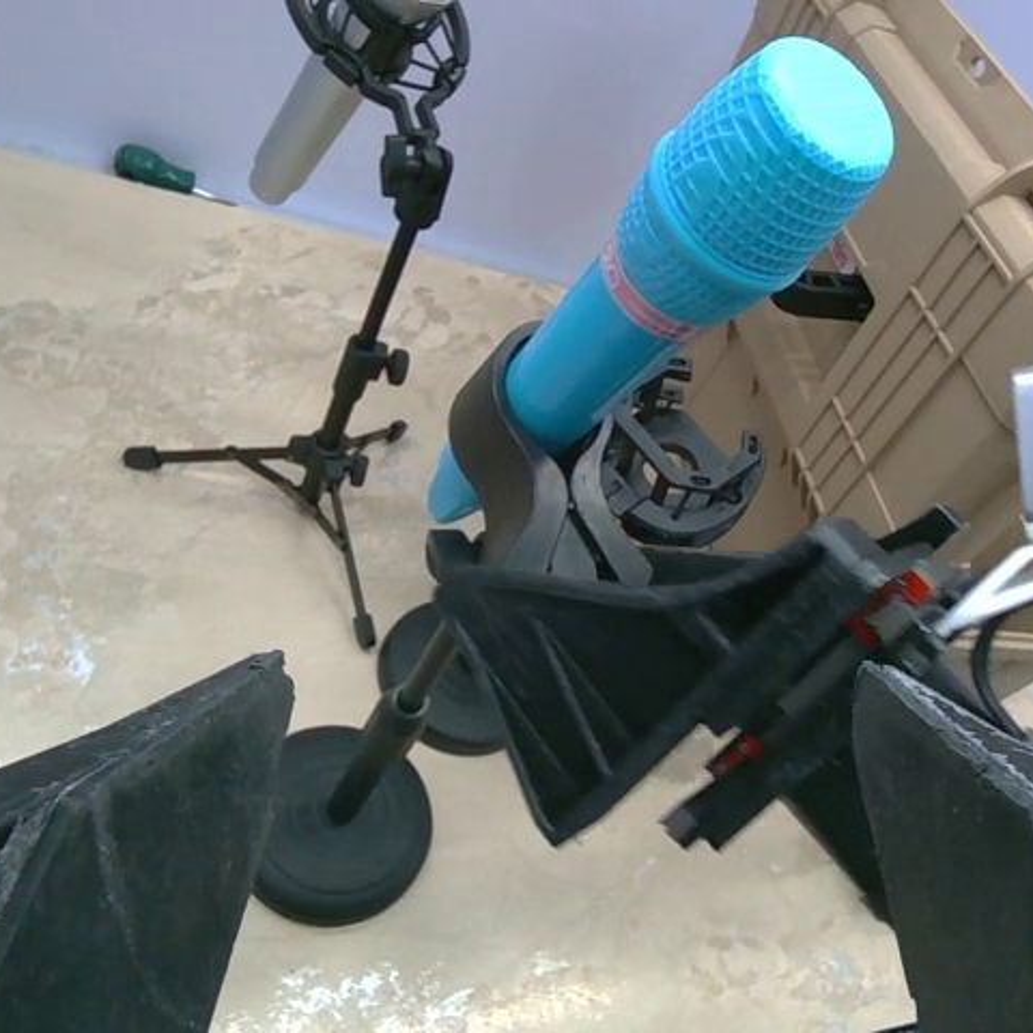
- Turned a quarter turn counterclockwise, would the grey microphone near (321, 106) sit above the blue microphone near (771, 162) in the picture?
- No.
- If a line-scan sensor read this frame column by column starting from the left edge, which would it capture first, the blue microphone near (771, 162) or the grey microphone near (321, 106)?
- The grey microphone.
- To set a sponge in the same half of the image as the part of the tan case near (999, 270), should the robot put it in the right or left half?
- Right.
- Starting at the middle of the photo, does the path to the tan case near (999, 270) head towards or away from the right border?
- Towards.
